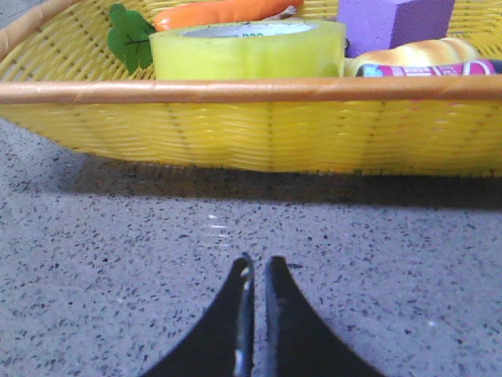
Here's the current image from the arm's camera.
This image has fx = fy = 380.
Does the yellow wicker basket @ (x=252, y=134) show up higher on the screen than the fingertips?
yes

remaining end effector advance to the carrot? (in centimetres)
26.9

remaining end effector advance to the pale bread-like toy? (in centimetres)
14.9

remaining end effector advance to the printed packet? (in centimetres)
10.0

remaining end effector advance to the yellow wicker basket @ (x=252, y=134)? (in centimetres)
7.5

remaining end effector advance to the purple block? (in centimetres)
18.8

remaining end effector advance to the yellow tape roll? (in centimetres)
9.5

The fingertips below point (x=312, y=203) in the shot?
yes

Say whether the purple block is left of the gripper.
no

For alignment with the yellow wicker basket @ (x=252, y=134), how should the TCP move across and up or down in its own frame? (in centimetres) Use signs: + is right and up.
-0.1, 2.8

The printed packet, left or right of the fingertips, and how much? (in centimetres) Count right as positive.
8.9

